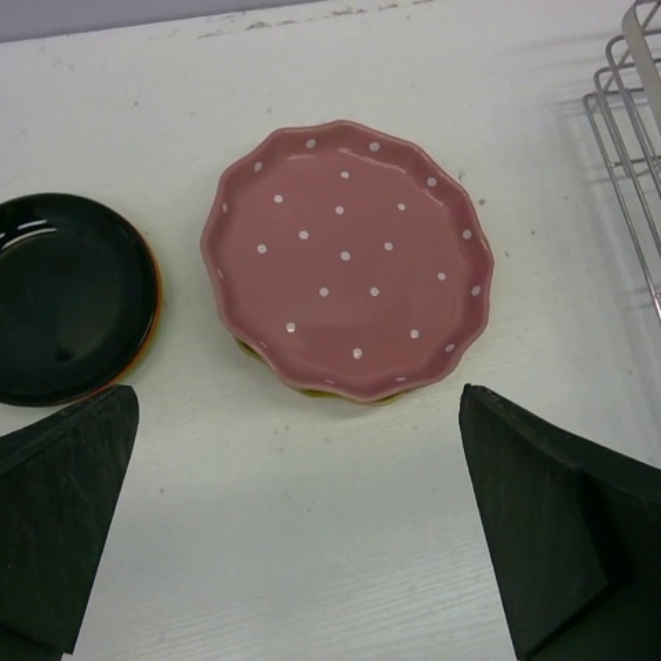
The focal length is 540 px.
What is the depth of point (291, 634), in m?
0.351
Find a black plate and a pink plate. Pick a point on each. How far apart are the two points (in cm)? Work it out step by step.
Black plate: at (43, 289), depth ≈ 37.1 cm
Pink plate: at (346, 251), depth ≈ 35.4 cm
Gap in the image plane ≈ 21.0 cm
Depth gap = 37.1 − 35.4 = 1.7 cm
Straight-line distance = √(gap in the image plane² + depth gap²) = √(21.0² + 1.7²) = 21.1 cm
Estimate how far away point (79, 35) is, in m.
0.432
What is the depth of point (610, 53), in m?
0.421
